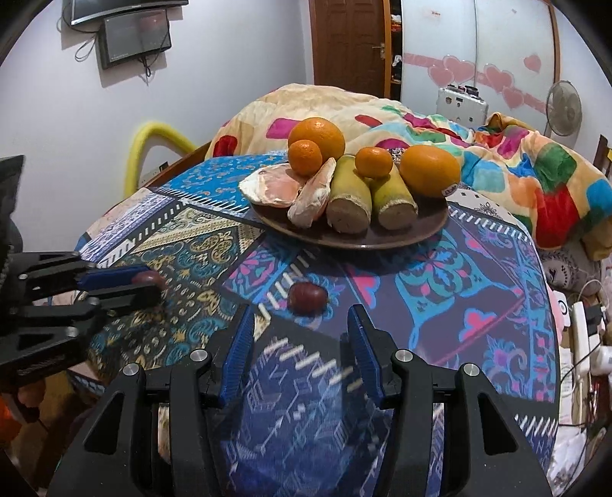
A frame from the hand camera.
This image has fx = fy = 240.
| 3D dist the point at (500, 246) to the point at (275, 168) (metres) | 0.24 |
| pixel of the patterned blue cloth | (459, 290) |
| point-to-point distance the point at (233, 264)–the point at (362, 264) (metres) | 0.10 |
